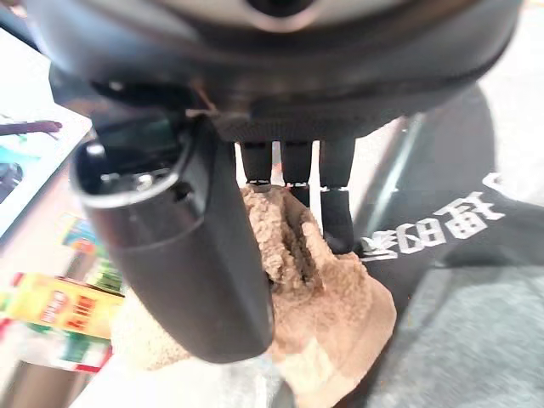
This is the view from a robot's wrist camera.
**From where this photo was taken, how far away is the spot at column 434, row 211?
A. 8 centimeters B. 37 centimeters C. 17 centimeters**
C. 17 centimeters

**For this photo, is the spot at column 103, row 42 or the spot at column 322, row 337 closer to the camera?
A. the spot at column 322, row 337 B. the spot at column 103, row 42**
B. the spot at column 103, row 42

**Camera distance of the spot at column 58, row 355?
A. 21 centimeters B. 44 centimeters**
B. 44 centimeters

